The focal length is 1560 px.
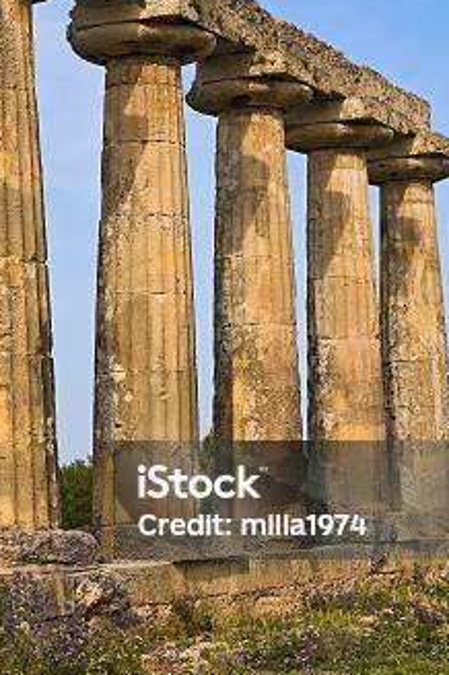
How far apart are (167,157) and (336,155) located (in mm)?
6723

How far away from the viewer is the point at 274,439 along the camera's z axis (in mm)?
21998

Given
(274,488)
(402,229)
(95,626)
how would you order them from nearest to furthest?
(95,626) → (274,488) → (402,229)

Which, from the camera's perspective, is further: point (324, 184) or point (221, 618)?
point (324, 184)

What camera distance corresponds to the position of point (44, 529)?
15.9 m

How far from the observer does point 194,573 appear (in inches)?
727

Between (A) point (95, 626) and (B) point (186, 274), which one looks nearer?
(A) point (95, 626)

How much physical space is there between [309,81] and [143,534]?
305 inches

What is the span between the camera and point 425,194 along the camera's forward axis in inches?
1111

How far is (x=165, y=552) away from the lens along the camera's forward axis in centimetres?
1844

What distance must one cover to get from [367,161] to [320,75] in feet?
14.4

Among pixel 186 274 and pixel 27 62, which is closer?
pixel 27 62

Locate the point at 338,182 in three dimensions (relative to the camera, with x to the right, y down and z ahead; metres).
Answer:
(1.85, -2.52, 25.15)

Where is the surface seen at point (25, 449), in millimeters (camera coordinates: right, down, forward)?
(-2029, 1145, 15908)

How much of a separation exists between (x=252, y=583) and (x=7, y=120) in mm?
7319

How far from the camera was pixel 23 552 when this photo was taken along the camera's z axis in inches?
607

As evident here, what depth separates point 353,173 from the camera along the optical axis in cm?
2525

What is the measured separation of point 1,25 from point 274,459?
8345mm

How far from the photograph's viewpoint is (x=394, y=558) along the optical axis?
81.3 ft

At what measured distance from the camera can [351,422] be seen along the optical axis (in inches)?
976

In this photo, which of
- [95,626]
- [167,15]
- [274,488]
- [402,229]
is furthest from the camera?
[402,229]

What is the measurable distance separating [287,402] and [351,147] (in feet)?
16.9

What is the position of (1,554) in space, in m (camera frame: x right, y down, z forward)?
(-2.19, 2.13, 15.33)
